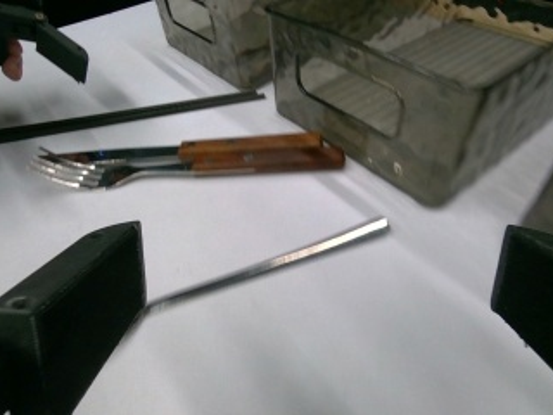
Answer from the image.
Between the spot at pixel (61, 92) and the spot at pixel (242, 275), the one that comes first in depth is the spot at pixel (242, 275).
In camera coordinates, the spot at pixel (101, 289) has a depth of 0.07 metres.
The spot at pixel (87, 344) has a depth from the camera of 0.07 metres.
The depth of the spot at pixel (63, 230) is 0.23 metres.
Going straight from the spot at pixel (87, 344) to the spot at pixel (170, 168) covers 0.19 metres.
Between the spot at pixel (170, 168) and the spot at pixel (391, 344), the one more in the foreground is the spot at pixel (391, 344).
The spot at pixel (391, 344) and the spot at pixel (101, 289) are 0.13 metres apart.
